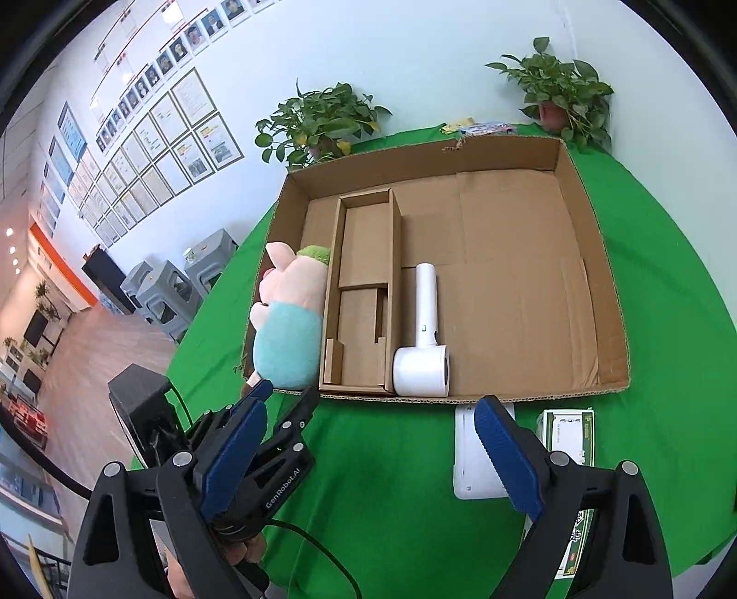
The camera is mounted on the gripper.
Compute the norm of the vector from the shallow cardboard box @ <594, 277> to the plush pig @ <290, 323>. [metres] Just the number. 0.357
What's the distance from my viewpoint to the white hair dryer @ <424, 350>? [metres] Just the number. 0.291
What's the depth to the narrow cardboard divider @ <364, 286>? [metres] Just the number. 0.329
How far back from the lens is the spot at <305, 543>? [metres] Just the number. 0.250
How far back from the lens is the green-white carton @ <571, 433>? [metres] Just the number. 0.225
depth from camera for the spot at <439, 220>
[metres] Just the number. 0.363
I'd like the distance from the camera to the spot at <576, 269>. [metres] Just the number. 0.277
